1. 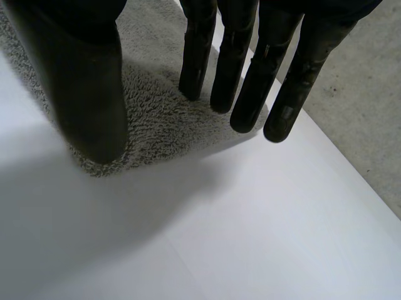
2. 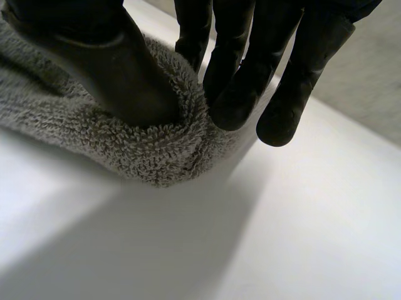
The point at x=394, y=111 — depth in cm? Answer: 51.6 centimetres
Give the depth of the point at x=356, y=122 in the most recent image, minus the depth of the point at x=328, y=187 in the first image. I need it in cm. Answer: 13.4 centimetres
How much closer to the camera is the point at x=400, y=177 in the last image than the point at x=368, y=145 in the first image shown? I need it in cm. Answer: 11.0 centimetres
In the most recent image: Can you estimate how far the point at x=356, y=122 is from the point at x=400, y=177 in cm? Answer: 16.7 centimetres
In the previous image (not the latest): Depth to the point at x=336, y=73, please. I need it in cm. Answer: 53.6 centimetres
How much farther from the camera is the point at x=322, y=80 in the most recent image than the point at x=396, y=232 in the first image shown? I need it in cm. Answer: 8.5 centimetres
